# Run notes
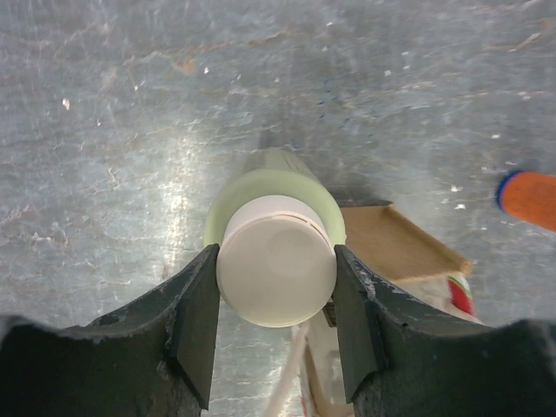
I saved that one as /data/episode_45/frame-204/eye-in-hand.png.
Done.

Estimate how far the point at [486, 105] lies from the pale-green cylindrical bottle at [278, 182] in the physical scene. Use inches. 13.4 inches
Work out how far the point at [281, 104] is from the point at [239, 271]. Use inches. 10.5 inches
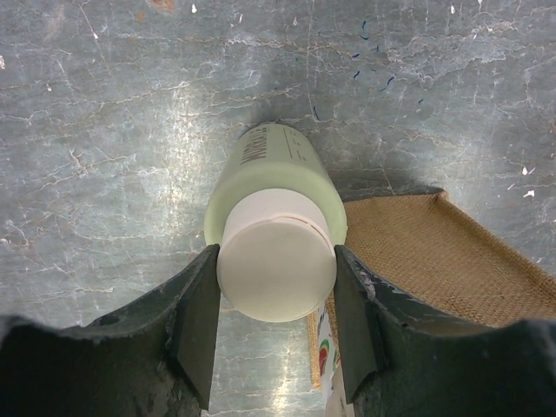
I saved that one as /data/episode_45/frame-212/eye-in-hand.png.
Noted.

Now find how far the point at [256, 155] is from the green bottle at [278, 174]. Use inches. 1.0 inches
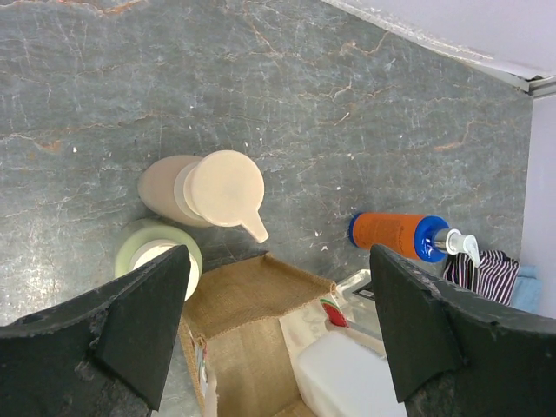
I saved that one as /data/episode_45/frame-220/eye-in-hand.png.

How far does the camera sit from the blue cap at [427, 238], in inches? 15.4 inches
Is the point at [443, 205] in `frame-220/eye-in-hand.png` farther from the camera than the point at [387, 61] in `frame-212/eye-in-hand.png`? Yes
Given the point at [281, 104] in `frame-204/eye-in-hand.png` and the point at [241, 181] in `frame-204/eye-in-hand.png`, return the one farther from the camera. The point at [281, 104] in `frame-204/eye-in-hand.png`
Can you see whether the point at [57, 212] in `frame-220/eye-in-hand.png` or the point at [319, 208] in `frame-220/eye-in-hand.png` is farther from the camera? The point at [319, 208] in `frame-220/eye-in-hand.png`
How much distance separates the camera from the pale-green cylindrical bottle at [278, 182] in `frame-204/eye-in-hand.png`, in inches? 6.1 inches
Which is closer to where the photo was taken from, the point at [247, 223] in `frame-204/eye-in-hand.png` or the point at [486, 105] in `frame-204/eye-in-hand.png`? The point at [247, 223] in `frame-204/eye-in-hand.png`
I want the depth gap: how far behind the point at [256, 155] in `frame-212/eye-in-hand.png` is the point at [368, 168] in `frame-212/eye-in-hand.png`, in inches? 4.6 inches
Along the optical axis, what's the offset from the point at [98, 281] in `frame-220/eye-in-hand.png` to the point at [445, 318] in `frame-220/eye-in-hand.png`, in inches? -11.1 inches
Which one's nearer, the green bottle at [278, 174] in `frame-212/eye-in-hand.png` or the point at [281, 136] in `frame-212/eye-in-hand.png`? The green bottle at [278, 174] in `frame-212/eye-in-hand.png`
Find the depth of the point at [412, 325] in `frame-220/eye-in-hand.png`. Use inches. 3.9 inches
